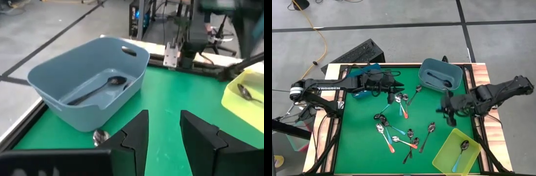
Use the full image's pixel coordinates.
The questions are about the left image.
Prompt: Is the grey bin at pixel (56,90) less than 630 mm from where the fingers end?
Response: Yes

